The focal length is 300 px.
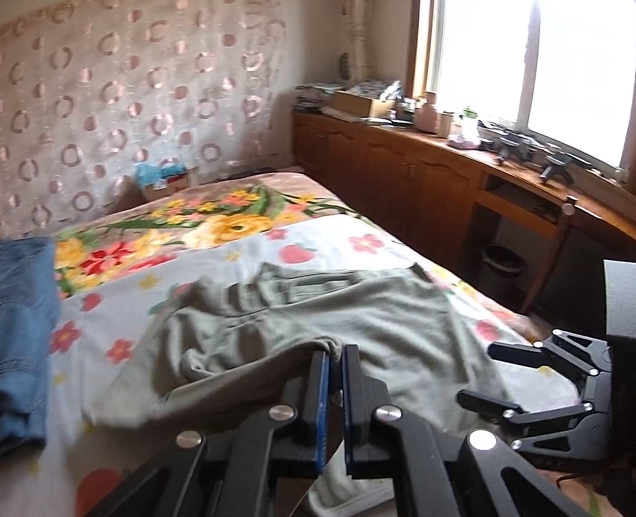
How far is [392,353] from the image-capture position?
0.276 metres

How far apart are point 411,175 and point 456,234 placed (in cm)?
38.0

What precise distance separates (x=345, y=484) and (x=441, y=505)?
0.557ft

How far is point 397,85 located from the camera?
169.7cm

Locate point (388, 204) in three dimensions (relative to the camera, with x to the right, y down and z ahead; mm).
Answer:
(396, -311, 1657)

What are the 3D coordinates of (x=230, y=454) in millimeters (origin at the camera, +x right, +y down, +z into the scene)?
(-22, 47, 59)

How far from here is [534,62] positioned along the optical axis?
1.029 m

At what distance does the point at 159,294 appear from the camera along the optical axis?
0.345m

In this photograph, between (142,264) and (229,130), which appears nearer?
(142,264)

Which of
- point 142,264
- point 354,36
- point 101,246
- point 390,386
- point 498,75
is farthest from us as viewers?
point 354,36

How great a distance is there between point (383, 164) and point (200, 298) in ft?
4.835

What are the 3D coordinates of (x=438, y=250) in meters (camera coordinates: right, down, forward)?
(0.624, -0.046, 1.477)

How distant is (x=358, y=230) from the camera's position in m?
0.484

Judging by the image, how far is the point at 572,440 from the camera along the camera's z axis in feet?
0.350

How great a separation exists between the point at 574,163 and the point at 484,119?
2.024ft

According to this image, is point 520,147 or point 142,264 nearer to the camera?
point 142,264

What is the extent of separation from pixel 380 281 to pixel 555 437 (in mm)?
263

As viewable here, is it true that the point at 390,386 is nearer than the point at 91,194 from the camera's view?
Yes

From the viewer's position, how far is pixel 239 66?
65.71 inches

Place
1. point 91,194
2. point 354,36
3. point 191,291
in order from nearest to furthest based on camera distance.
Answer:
1. point 191,291
2. point 91,194
3. point 354,36

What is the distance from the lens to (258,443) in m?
0.063

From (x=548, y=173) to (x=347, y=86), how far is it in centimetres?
150.3

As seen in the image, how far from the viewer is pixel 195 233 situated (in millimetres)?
1038
